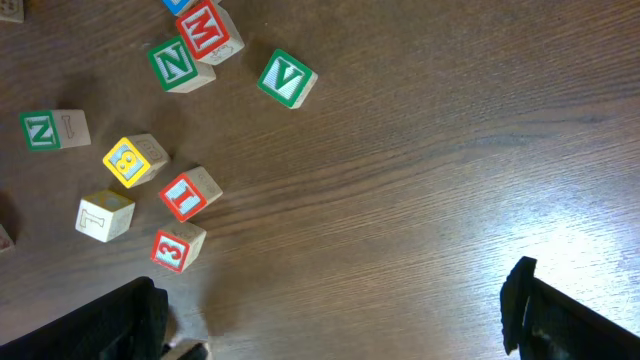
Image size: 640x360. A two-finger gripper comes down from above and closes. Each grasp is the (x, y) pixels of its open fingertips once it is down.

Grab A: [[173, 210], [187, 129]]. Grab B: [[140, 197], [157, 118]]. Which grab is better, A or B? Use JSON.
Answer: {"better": "B", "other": "slips"}

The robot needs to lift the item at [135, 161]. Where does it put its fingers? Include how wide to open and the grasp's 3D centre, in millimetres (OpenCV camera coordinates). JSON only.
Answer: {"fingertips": [[123, 189], [169, 125]], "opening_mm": 75, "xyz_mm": [-146, -18, 275]}

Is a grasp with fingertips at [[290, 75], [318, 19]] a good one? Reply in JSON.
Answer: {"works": false, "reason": "finger_hits_object"}

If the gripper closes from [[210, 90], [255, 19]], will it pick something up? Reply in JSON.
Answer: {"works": false, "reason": "misses"}

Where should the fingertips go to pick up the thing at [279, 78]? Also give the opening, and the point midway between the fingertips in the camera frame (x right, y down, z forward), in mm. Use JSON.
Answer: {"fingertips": [[262, 61], [320, 100]], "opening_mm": 53, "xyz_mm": [-20, -74, 246]}

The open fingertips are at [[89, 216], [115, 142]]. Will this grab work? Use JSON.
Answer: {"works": false, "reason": "blocked"}

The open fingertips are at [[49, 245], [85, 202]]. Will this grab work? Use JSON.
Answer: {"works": false, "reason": "misses"}

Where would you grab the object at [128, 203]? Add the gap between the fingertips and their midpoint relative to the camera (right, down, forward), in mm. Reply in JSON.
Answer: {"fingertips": [[96, 243], [125, 173]], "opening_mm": 78, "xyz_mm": [-187, 28, 291]}

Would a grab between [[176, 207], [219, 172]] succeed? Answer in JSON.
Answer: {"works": true}

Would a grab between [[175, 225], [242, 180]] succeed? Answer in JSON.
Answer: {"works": false, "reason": "blocked"}

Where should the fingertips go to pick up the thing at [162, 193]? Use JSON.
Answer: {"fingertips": [[180, 164], [215, 213]]}

